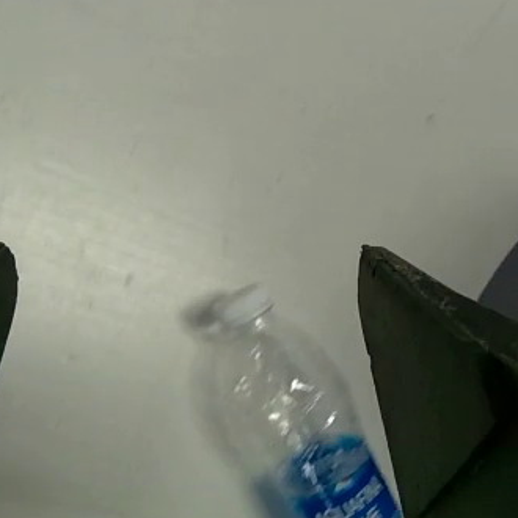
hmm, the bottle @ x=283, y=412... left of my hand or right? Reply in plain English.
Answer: Relative to the gripper, the bottle @ x=283, y=412 is on the right.
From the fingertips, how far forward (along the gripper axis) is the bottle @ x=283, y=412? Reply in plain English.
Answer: The forward offset of the bottle @ x=283, y=412 from the gripper's fingertips along the approach axis is 40 millimeters.
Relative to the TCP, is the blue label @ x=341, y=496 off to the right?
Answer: Yes.
